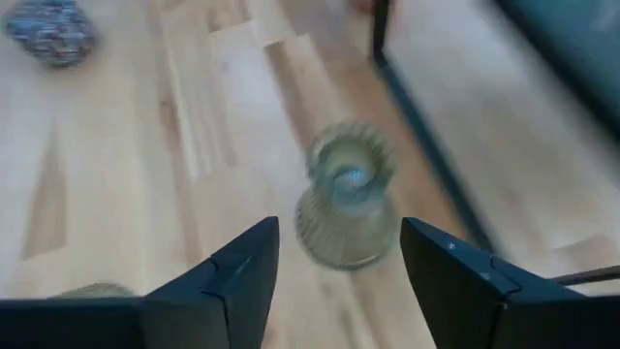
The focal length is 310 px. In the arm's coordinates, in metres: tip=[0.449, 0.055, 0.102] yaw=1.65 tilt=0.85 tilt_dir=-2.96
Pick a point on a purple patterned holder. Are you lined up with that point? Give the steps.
Purple patterned holder: pixel (48, 24)
Spot straight below the gripper: (351, 279)
Gap right in the picture ≈ -0.249 m
Gap up in the picture ≈ 0.205 m
Picture right, in the arm's axes = (cos(yaw), sin(yaw)) = (cos(1.65), sin(1.65)) = (-0.079, 0.997)
Picture up, in the arm's axes = (-sin(yaw), cos(yaw)) = (-0.997, -0.079)
Move = gap right × picture right + gap up × picture up = -0.249 × (-0.079, 0.997) + 0.205 × (-0.997, -0.079) = (-0.185, -0.264) m
Target = tip + move = (0.449, 0.055) + (-0.185, -0.264) = (0.264, -0.209) m
Distance to move = √((-0.185)² + (-0.264)²) = 0.322 m
Lined up (within 0.02 m)? 0.322 ≥ 0.02, so no
